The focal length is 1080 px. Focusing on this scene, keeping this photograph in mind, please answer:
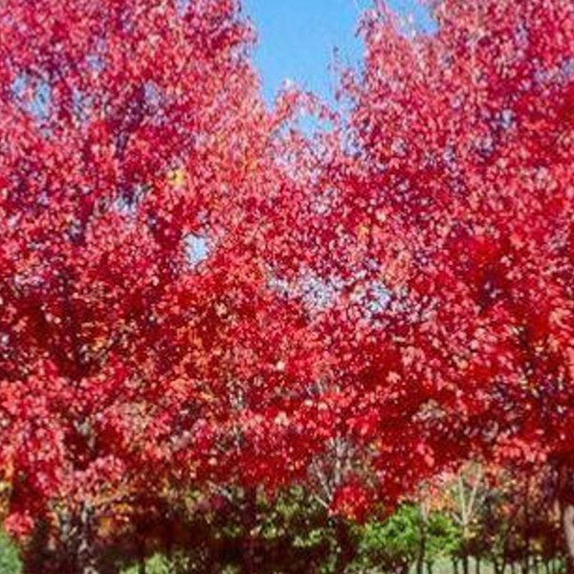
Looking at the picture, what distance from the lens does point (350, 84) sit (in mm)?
15638

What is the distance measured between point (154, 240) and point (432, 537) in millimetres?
32723

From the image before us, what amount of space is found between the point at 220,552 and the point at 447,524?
32.9 ft

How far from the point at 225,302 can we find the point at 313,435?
2445 mm

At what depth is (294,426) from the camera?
1592cm

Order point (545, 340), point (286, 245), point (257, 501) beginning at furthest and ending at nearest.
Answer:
point (257, 501)
point (286, 245)
point (545, 340)

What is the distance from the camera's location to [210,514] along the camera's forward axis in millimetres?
38023

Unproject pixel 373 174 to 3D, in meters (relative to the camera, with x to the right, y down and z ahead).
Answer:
(1.21, -1.57, 15.10)

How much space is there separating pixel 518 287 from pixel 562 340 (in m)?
0.87

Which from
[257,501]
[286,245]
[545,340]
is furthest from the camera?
[257,501]

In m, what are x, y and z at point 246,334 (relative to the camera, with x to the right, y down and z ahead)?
(-0.63, 0.74, 16.76)

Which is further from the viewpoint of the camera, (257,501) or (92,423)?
(257,501)

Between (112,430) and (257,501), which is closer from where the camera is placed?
(112,430)

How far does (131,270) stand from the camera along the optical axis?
15.1 meters

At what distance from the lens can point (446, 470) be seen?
606 inches

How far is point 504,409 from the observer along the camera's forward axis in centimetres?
1447

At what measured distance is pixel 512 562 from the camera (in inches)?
1858

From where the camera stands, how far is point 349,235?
50.2 ft

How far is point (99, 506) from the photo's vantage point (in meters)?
17.9

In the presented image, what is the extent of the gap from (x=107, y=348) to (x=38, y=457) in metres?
2.50

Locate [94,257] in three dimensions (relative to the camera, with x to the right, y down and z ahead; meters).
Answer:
(-2.65, -0.40, 14.88)

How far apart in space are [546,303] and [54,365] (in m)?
6.68

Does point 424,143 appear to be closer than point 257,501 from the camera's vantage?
Yes
